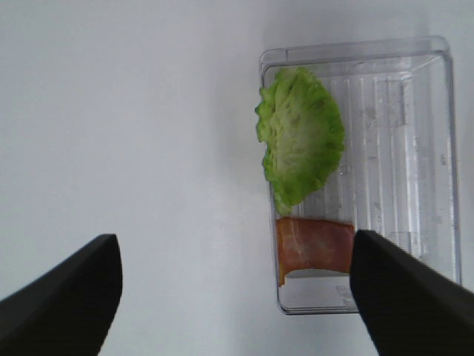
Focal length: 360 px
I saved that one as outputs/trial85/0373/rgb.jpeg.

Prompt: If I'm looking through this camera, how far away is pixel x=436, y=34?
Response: About 12.0 inches.

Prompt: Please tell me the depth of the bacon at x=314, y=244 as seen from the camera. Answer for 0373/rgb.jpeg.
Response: About 12.4 inches.

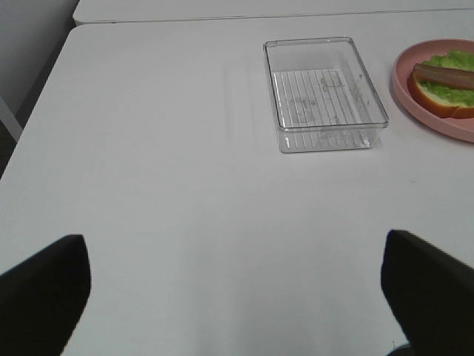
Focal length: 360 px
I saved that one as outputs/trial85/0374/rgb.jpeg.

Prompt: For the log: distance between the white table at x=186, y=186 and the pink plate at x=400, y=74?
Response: About 14.4 inches.

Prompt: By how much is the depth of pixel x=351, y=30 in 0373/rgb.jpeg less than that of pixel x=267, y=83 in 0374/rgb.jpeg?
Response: 10.3 inches.

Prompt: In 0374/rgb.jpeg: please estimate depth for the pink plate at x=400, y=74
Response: About 21.9 inches.

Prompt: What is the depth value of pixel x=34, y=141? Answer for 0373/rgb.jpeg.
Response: About 13.1 inches.

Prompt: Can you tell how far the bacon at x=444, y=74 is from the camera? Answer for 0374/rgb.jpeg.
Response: About 20.2 inches.

